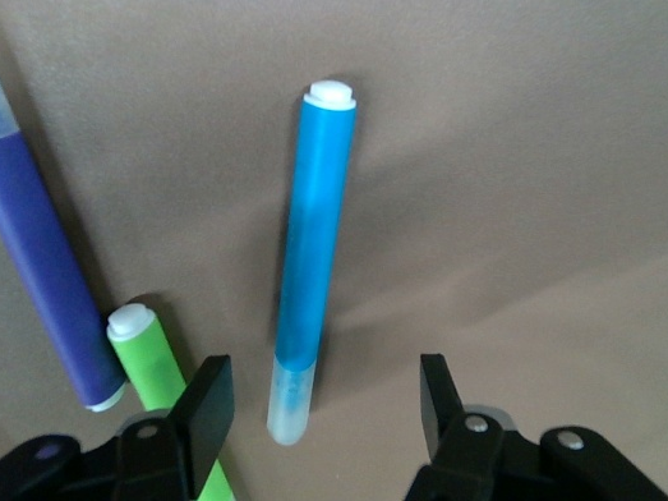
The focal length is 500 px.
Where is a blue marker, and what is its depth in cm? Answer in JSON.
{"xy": [327, 107], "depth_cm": 13.8}
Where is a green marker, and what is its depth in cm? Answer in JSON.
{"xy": [141, 344], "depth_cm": 16.0}
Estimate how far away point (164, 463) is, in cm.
9.7
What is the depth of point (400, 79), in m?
0.15
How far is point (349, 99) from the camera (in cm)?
14.4
